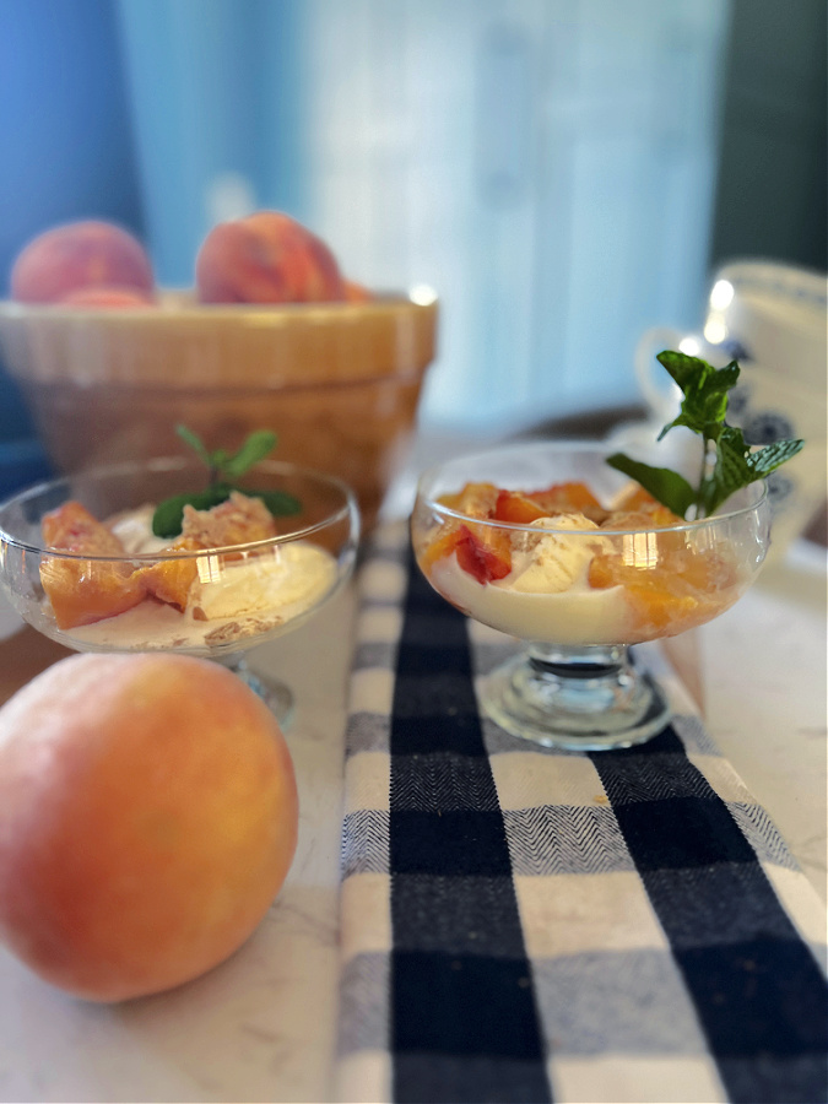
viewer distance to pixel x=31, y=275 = 49.1cm
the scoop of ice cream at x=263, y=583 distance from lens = 35.2cm
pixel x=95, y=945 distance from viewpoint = 25.8cm
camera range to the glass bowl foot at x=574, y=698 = 38.1cm
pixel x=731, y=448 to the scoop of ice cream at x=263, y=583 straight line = 15.2cm
